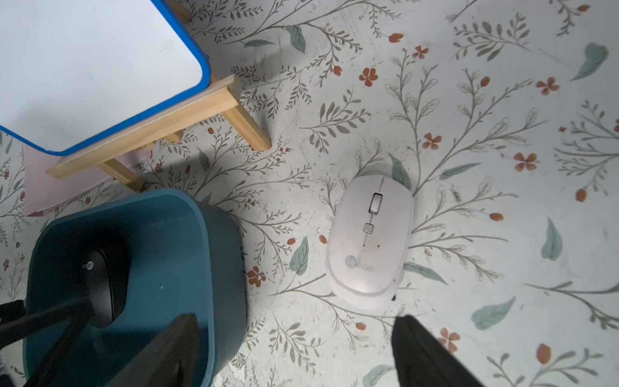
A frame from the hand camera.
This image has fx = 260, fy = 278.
Please report the distance between the lens and pixel [94, 108]. Answer in cm.

20.1cm

Say the depth of pixel [34, 63]. Answer in cm.

16.6cm

Distance of pixel [574, 364] from camera < 10cm? Answer yes or no.

no

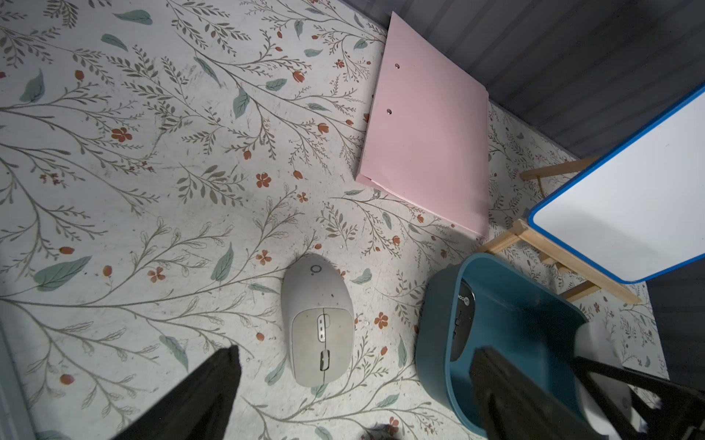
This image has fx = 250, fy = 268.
Please report the distance between the lens and pixel [179, 171]. Answer in cm.

23.9cm

Say the depth of pixel [148, 384]. Answer in cm.

19.0cm

Distance of pixel [265, 275] from camera < 50cm? Answer yes or no.

yes

